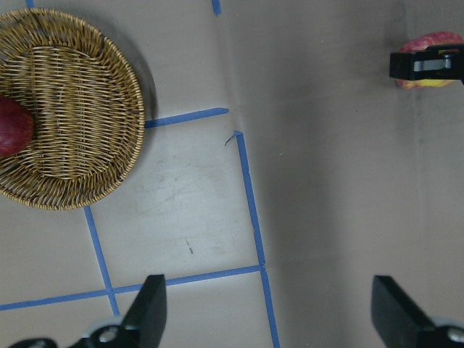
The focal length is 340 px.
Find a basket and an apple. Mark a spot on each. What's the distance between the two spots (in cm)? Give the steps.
Basket: at (67, 72), depth: about 43.8 cm
Apple: at (17, 119), depth: about 40.7 cm
Difference across the image: about 8.1 cm
Depth difference = 43.8 - 40.7 = 3.1 cm
Straight-line distance = sqrt(difference across the image^2 + depth difference^2) = sqrt(8.1^2 + 3.1^2) = 8.7 cm
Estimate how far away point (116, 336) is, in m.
0.102
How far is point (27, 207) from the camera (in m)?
0.484
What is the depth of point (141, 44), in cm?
43.9
